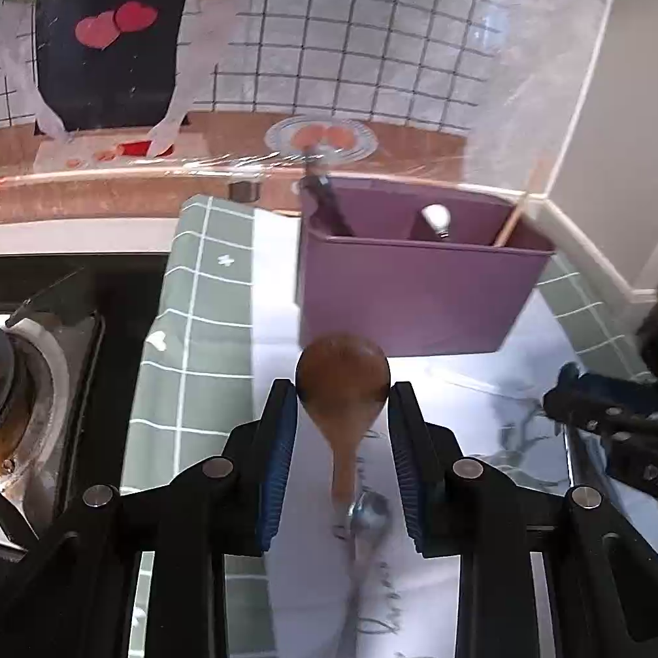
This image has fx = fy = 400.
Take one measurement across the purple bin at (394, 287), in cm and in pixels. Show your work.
Physical span: about 13.8 cm
Edge pixels: (412, 355), (431, 186)
Apparent span = sqrt((431 - 412)^2 + (355 - 186)^2) = 170 px
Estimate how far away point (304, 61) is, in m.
0.347
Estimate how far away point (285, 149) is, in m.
0.406
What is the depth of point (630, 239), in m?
0.358
